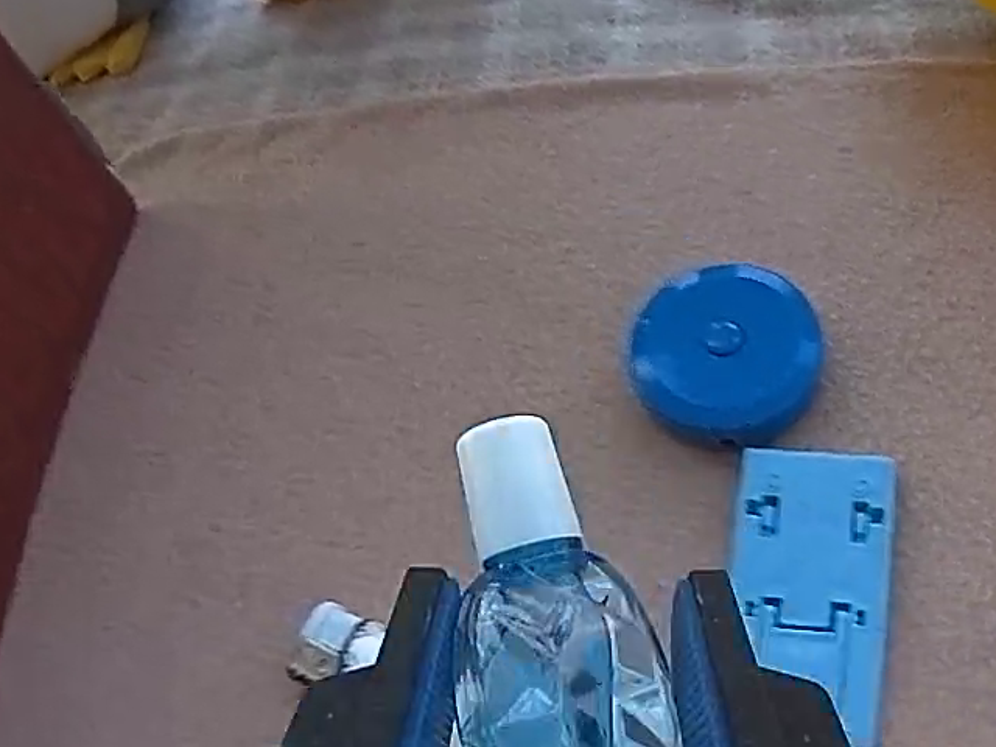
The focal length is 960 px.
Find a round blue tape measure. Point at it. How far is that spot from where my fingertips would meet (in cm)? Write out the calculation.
Where the fingertips would meet: at (569, 613), depth ~ 12.9 cm
Round blue tape measure: at (727, 346), depth ~ 23.9 cm
Forward = object depth - fingertip depth = 23.9 - 12.9 = 11.0 cm
Right of the fingertips ~ 4.0 cm
Down from the fingertips ~ -3.7 cm
Total distance = sqrt(forward**2 + right**2 + down**2) = sqrt(11.0**2 + 4.0**2 + (-3.7)**2) = 12.3 cm
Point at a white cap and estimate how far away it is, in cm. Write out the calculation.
Location: (520, 501)
Edge pixels: (496, 418), (529, 543)
Apparent span = sqrt((529 - 496)**2 + (543 - 418)**2) = 129 px
Real span ~ 1.7 cm
Depth = focal length * real span / apparent span = 960 * 1.7 / 129 = 12.7 cm
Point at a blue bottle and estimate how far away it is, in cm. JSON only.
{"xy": [562, 677], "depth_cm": 11.4}
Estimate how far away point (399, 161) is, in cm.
32.1
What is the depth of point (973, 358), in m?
0.235
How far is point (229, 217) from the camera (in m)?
0.327
